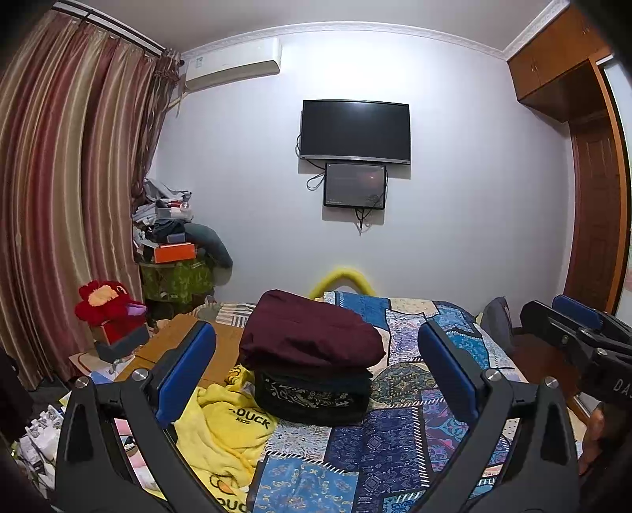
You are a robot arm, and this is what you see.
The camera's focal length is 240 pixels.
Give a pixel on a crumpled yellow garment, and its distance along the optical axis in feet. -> (224, 438), 1 ft
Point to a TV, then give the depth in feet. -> (356, 133), 4 ft
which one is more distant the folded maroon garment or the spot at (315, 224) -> the spot at (315, 224)
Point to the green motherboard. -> I don't see the green motherboard anywhere in the frame.
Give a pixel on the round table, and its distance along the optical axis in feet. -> No round table in view, so I can't say.
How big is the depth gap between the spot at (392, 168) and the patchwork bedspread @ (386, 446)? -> ~4 ft
